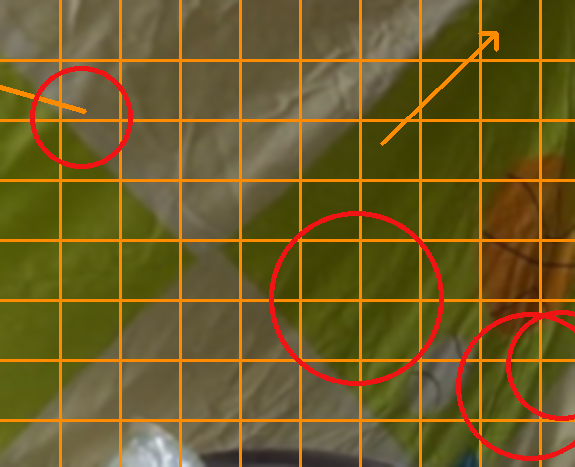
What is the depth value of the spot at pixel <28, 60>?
0.264 metres
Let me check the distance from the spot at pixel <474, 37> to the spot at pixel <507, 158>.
0.102 metres
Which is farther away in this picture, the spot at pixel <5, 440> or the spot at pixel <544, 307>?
the spot at pixel <544, 307>
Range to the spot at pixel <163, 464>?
0.109 metres
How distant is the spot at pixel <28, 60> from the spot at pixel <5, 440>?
0.245 metres
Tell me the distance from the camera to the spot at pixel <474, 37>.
0.395 metres
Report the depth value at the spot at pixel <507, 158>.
0.437 metres
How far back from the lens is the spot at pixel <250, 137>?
0.327 metres
